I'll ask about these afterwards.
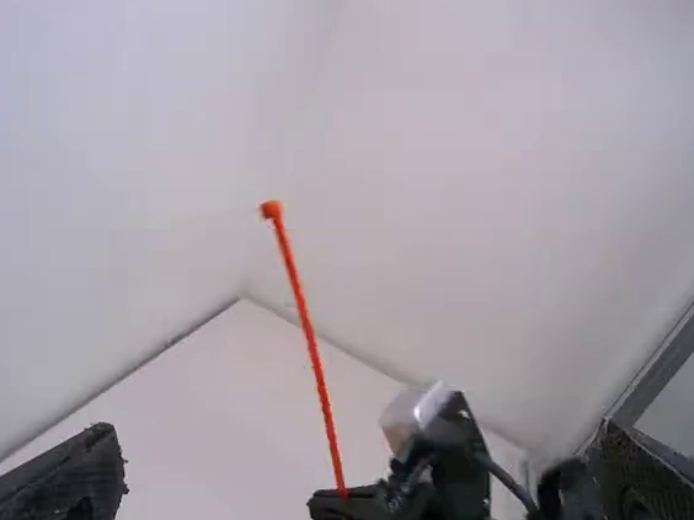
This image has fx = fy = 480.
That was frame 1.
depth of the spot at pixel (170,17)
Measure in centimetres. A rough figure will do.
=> 51 centimetres
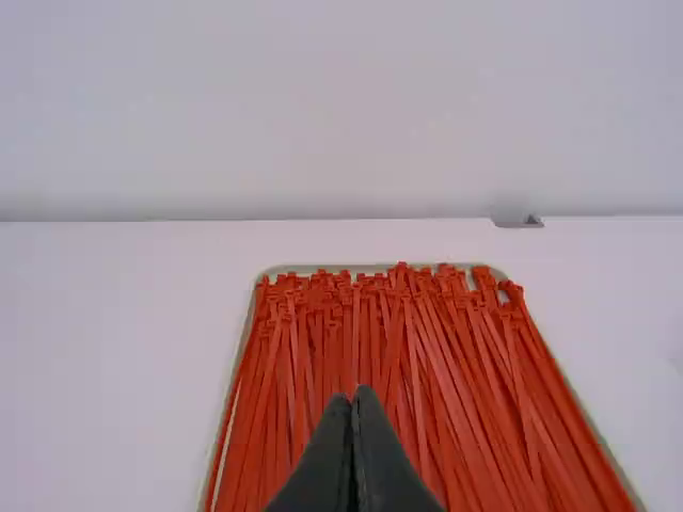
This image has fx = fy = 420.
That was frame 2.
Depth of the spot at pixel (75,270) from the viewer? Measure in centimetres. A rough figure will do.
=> 45 centimetres
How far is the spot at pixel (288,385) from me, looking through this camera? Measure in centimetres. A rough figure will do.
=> 31 centimetres
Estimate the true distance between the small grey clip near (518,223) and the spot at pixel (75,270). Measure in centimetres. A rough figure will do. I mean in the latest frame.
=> 57 centimetres
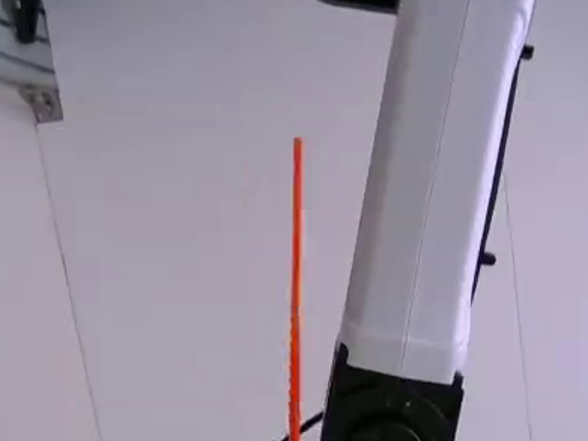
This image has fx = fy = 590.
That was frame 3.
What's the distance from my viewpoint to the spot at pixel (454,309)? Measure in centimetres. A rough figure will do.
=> 25 centimetres
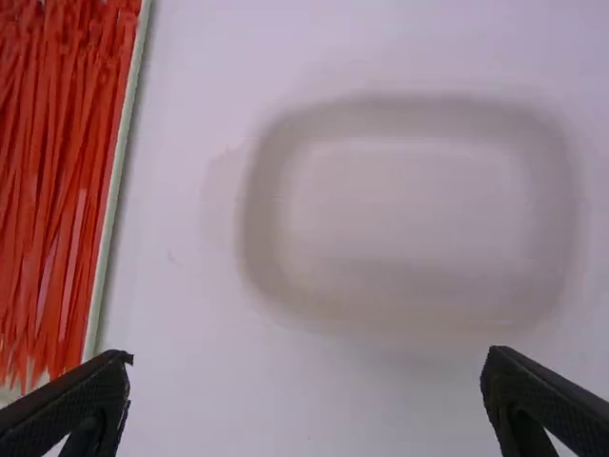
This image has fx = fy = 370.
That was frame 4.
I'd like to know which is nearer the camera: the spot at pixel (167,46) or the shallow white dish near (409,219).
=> the shallow white dish near (409,219)
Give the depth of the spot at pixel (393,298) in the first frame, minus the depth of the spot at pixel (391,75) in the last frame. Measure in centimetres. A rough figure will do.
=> 73 centimetres
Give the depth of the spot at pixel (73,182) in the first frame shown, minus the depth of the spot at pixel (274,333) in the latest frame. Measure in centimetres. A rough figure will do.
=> 23 centimetres
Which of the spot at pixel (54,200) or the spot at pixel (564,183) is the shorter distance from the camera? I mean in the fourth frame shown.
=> the spot at pixel (564,183)
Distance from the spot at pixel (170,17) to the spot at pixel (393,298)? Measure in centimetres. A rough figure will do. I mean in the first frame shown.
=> 64 centimetres
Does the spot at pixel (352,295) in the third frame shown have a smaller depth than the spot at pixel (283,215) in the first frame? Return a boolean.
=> true
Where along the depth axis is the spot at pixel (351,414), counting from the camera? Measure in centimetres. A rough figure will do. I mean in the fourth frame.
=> 24 centimetres
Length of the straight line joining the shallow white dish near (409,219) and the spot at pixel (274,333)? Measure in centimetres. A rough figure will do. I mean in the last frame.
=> 12 centimetres
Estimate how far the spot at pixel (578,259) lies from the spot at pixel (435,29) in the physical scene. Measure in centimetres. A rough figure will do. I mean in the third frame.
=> 62 centimetres
